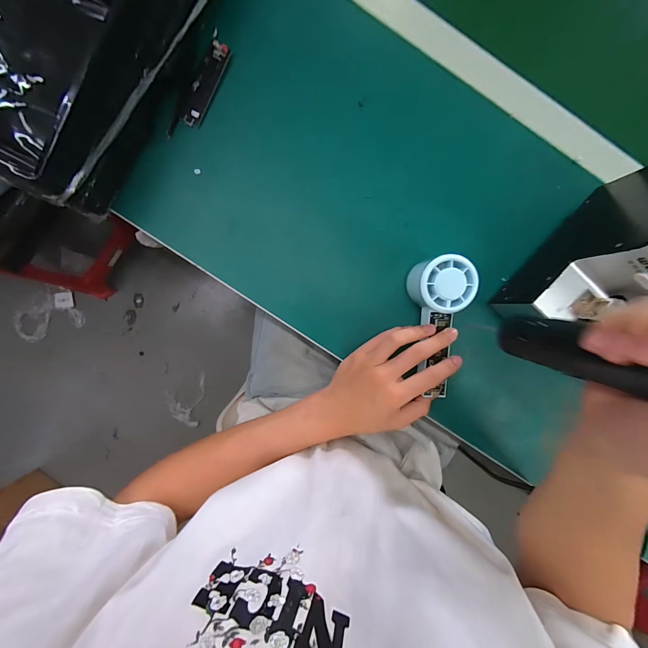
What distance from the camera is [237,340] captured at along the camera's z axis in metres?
1.091

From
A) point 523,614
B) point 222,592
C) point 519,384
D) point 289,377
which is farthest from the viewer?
point 289,377

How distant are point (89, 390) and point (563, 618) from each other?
4.288ft

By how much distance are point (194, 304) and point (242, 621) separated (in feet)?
3.352

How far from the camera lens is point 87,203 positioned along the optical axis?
0.319m

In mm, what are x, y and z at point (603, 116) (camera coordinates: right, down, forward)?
(348, -258, 382)

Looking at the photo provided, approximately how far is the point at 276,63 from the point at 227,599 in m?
0.485

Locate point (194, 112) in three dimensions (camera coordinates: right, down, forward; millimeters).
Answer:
(-145, -238, 345)

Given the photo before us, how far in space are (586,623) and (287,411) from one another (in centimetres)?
31.1

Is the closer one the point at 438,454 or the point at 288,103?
the point at 288,103

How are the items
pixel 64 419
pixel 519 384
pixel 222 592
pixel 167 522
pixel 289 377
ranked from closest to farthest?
pixel 222 592
pixel 167 522
pixel 519 384
pixel 289 377
pixel 64 419

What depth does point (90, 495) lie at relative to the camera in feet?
0.880

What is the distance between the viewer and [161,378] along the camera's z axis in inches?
42.65

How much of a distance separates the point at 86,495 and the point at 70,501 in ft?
0.038

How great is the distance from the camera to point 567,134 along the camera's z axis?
357mm

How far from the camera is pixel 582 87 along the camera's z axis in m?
0.390

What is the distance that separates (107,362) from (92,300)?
0.219 m

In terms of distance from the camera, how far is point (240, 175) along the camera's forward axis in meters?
0.354

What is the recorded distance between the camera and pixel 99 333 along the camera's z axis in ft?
3.539

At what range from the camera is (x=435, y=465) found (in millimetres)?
527

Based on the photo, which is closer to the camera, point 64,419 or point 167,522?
point 167,522

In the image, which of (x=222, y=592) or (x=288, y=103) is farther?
(x=288, y=103)

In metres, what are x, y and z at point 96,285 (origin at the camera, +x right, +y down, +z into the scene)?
(-0.707, -0.120, 0.952)
